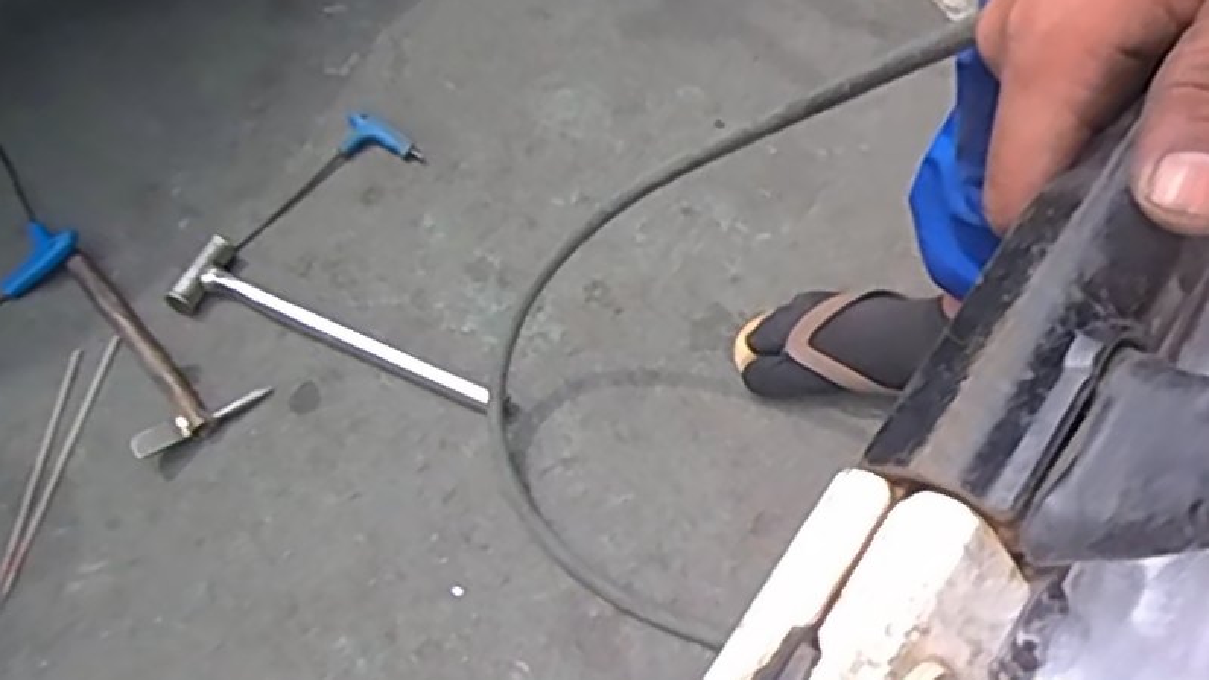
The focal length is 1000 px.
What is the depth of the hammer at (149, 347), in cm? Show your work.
Edges: (66, 262), (260, 401)
Actual size parallel to the image plane ≈ 21.0 cm
Size in the image = sqrt((260 - 66)^2 + (401 - 262)^2) = 239 px
Distance = focal length * actual size / size in the image = 1000 * 21.0 / 239 = 87.9 cm
